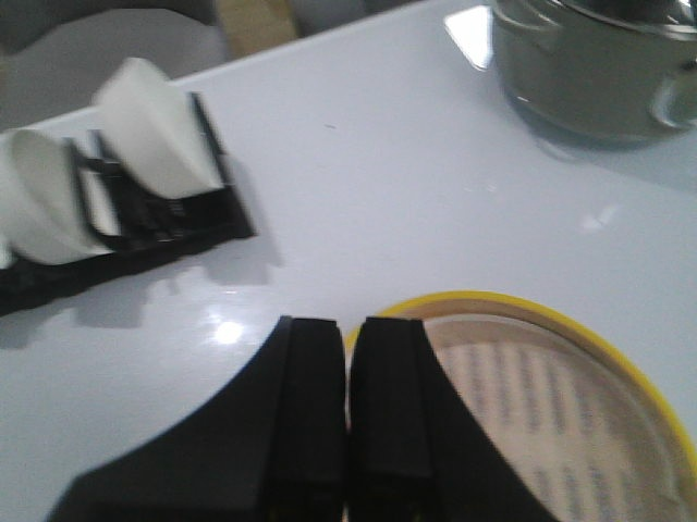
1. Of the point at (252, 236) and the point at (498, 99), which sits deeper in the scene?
the point at (498, 99)
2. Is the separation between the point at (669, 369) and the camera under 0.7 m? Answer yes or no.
yes
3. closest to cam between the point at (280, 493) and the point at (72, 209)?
the point at (280, 493)
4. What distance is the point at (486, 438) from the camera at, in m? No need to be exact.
0.08 m
